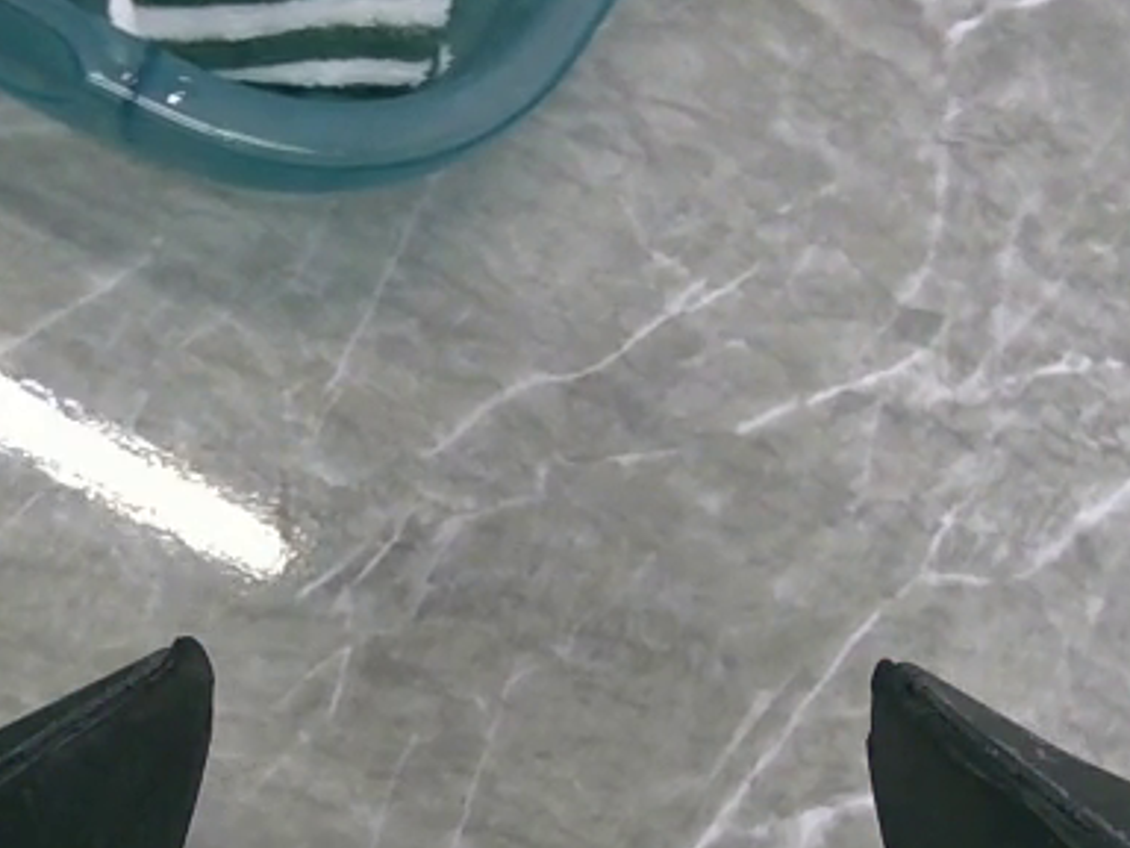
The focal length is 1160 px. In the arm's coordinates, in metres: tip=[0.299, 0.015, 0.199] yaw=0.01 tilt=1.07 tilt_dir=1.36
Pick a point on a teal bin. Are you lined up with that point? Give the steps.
Teal bin: at (66, 80)
Where the gripper would land, going straight down: (313, 699)
Error right in the image ~ -0.071 m
Error up in the image ~ 0.126 m
Image right, in the arm's axes = (cos(yaw), sin(yaw)) = (cos(0.01), sin(0.01)) = (1.000, 0.010)
Image up, in the arm's axes = (-sin(yaw), cos(yaw)) = (-0.010, 1.000)
Move = error right * image right + error up * image up = -0.071 * (1.000, 0.010) + 0.126 * (-0.010, 1.000) = (-0.072, 0.125) m
Target = tip + move = (0.299, 0.015) + (-0.072, 0.125) = (0.227, 0.140) m
Distance to move = sqrt((-0.072)**2 + 0.125**2) = 0.144 m
Lined up (within 0.02 m)? 0.144 >= 0.02, so no
